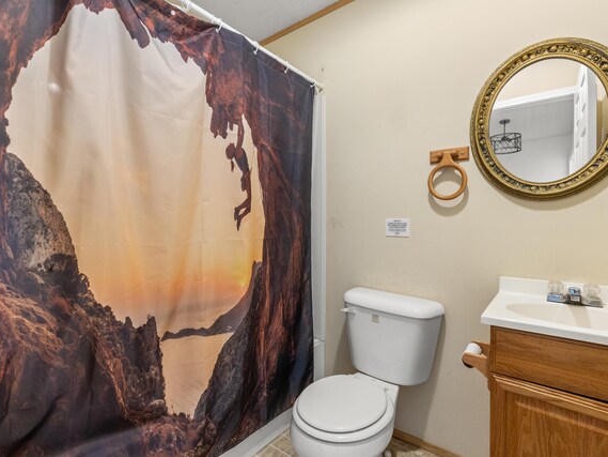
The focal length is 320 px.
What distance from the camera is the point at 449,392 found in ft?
4.85

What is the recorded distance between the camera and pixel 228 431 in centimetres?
140

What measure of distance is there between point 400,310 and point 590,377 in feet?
2.22

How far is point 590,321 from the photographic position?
1.03 meters

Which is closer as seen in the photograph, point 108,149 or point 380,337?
point 108,149

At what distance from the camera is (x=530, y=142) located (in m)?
1.27

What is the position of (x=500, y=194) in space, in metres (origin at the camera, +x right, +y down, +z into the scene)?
(0.84, -0.15, 1.33)

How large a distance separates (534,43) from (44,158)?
69.4 inches

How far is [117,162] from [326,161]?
3.66 ft

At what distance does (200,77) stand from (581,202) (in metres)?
1.54

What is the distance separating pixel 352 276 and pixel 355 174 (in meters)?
0.56

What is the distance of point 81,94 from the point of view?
3.31 ft

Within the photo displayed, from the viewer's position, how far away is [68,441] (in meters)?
1.00

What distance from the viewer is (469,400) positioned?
142 centimetres

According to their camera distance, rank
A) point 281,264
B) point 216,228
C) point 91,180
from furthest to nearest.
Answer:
1. point 281,264
2. point 216,228
3. point 91,180

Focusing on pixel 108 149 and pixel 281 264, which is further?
pixel 281 264

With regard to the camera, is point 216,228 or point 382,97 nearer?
point 216,228

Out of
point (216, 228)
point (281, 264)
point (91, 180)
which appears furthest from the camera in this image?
point (281, 264)

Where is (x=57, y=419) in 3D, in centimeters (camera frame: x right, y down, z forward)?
(-72, 56, 98)

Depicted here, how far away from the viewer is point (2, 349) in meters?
0.89

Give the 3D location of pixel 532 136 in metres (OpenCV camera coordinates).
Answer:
(0.93, -0.37, 1.26)

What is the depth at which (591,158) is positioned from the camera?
114 cm

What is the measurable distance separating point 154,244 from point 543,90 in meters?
1.61
